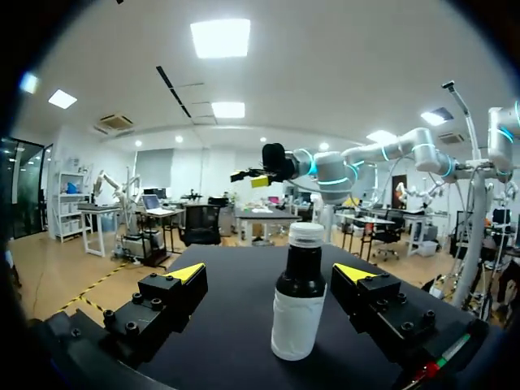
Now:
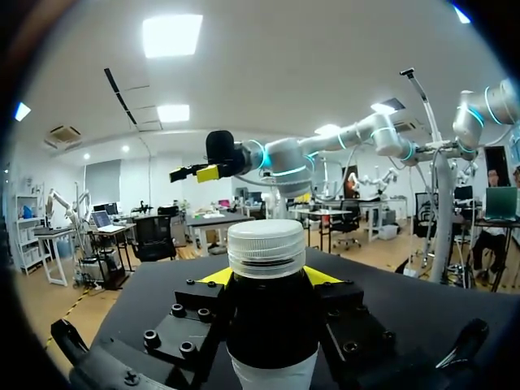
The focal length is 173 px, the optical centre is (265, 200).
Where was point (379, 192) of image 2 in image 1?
[424, 205]
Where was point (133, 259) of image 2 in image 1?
[177, 242]
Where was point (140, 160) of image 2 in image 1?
[193, 151]
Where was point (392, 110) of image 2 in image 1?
[442, 119]
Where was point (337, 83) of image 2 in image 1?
[387, 89]
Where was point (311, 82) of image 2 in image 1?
[362, 87]
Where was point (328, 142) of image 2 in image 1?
[373, 153]
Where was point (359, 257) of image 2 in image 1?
[394, 270]
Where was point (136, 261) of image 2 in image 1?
[179, 243]
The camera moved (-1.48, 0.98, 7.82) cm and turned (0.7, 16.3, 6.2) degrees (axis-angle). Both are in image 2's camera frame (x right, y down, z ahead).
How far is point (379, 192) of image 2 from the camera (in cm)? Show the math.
Match in image 1: (424, 205)
Lens distortion: too large to triangulate
Depth by eye ≈ 349.3 cm
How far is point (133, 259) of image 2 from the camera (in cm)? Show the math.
Match in image 1: (177, 242)
Lens distortion: too large to triangulate
Depth by eye ≈ 234.3 cm
